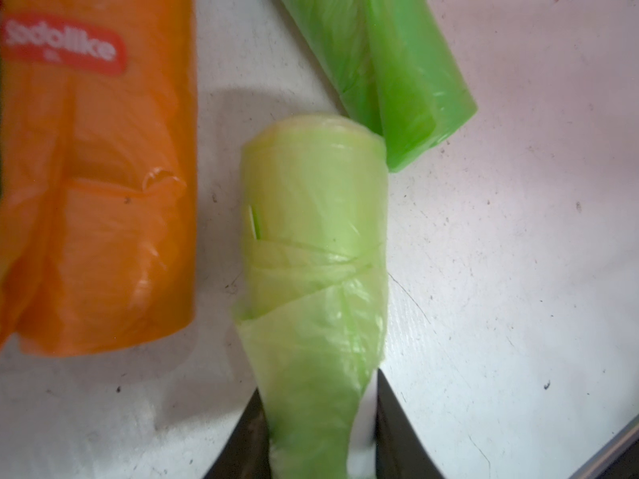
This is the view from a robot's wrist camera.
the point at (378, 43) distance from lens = 9 cm.
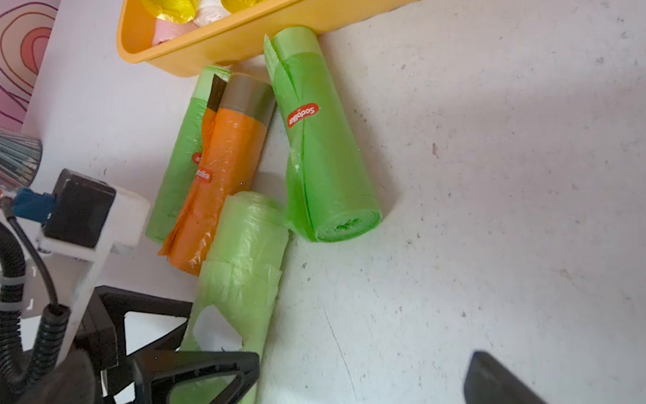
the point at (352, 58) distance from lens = 30 cm.
